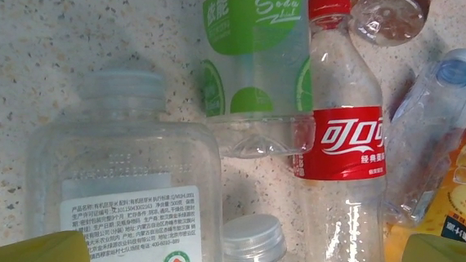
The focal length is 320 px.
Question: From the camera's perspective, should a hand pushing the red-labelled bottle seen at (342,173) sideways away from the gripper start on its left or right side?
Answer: left

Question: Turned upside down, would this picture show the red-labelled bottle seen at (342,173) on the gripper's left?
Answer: yes

